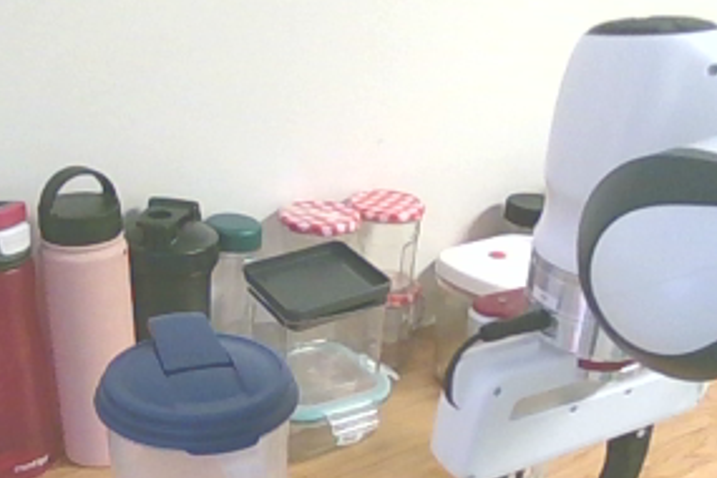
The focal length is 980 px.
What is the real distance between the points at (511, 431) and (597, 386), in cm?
6.5
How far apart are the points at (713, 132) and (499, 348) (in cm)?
15.6
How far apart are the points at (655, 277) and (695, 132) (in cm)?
12.1
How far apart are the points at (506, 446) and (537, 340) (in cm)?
6.2
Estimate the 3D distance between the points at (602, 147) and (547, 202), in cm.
5.4
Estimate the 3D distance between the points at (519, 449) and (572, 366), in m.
0.057
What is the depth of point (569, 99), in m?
0.501
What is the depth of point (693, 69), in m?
0.470
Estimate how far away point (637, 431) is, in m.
0.620
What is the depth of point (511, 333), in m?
0.539
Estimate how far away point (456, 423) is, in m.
0.544
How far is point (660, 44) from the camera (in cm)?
46.8
